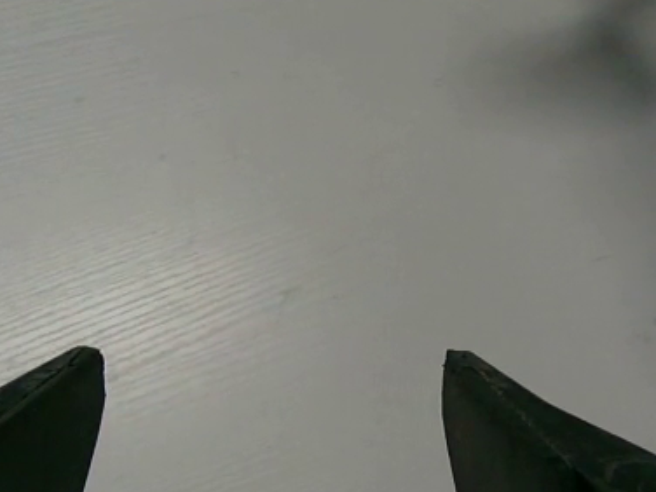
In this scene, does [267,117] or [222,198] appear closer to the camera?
[222,198]

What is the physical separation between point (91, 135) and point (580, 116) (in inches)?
12.44

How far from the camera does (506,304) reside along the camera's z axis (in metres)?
0.408

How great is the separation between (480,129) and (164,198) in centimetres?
20.5

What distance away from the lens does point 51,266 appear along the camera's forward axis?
0.338 meters

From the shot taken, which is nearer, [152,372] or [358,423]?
[152,372]

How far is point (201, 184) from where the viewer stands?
0.377 m

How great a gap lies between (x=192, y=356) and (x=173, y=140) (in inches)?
4.79

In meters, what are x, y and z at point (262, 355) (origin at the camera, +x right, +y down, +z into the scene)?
(-0.034, 0.057, 0.355)

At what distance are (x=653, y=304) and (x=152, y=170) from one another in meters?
0.318

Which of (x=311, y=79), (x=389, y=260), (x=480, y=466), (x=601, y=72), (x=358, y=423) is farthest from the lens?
(x=601, y=72)

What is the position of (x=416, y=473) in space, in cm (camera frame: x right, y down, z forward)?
(4.6, 12.0, 35.8)

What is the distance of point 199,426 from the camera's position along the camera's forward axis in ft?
1.094

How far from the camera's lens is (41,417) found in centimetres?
11.0

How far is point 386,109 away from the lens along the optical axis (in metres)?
0.429

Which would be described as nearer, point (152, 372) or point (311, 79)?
point (152, 372)

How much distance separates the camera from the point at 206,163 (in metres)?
0.382

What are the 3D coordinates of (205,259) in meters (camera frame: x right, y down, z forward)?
(-0.066, 0.007, 0.363)

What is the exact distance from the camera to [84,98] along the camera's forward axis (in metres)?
0.373

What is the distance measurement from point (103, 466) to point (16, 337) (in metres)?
0.076

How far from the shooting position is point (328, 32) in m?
0.436

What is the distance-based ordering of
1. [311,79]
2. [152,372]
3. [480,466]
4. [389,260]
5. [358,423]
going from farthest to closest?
[311,79]
[389,260]
[358,423]
[152,372]
[480,466]

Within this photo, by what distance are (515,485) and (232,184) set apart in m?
0.303
